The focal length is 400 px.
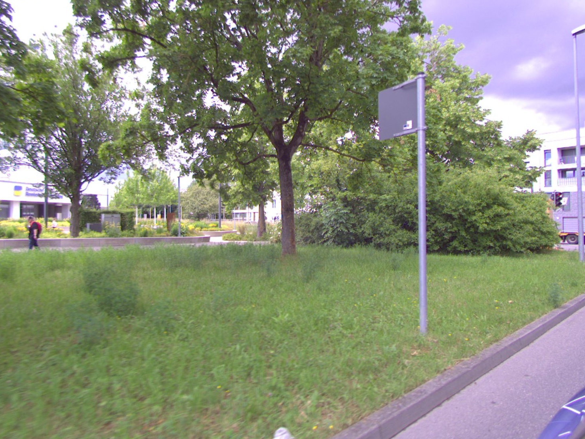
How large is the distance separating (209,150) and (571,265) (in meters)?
11.5

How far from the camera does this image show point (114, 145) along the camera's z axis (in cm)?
1165

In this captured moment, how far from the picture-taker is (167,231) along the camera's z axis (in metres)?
26.1

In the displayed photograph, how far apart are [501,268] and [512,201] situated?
7.00 m

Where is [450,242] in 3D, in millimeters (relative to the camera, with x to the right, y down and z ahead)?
(6476, 894, 17295)

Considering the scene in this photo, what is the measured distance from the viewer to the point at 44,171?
63.4 ft

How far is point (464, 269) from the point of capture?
32.2 ft

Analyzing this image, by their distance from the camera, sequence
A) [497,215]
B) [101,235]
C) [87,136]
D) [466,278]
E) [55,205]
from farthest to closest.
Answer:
[55,205]
[101,235]
[87,136]
[497,215]
[466,278]

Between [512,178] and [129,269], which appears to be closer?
[129,269]

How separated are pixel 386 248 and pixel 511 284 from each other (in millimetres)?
10433

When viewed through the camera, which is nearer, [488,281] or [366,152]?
[488,281]

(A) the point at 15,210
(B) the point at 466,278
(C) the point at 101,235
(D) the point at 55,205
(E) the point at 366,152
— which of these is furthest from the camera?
(D) the point at 55,205

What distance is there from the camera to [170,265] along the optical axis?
8.87 m

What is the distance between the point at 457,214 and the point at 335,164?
652 cm

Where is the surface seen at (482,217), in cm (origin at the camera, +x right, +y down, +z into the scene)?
(706, -7, 1574)

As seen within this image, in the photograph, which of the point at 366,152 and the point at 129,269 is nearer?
the point at 129,269

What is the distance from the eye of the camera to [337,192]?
20.0 meters

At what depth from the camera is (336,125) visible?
16499 millimetres

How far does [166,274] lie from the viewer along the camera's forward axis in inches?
322

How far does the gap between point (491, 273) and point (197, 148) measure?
33.8 ft

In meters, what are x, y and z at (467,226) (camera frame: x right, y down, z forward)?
(7.26, 0.28, 17.51)

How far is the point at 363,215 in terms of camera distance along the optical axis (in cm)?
1905

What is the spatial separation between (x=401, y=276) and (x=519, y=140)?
62.4 feet
